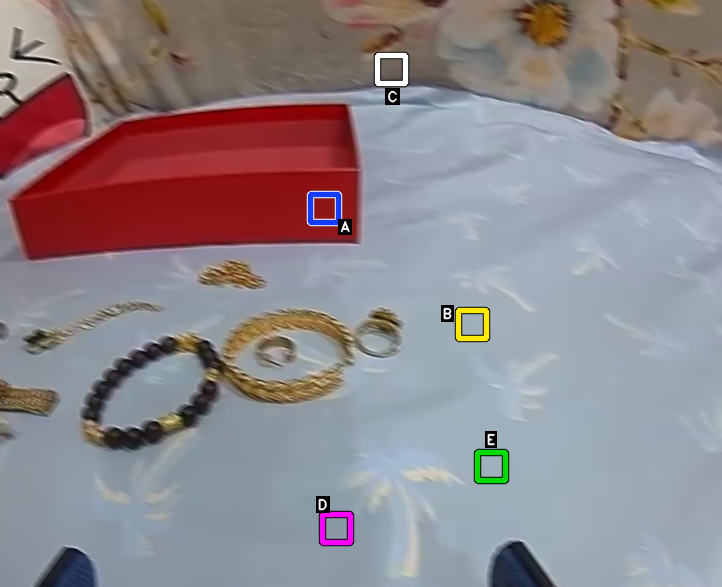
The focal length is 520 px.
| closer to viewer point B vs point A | Point B |
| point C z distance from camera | 629 millimetres |
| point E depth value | 181 millimetres |
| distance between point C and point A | 386 millimetres |
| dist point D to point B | 139 millimetres |
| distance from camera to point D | 156 millimetres |
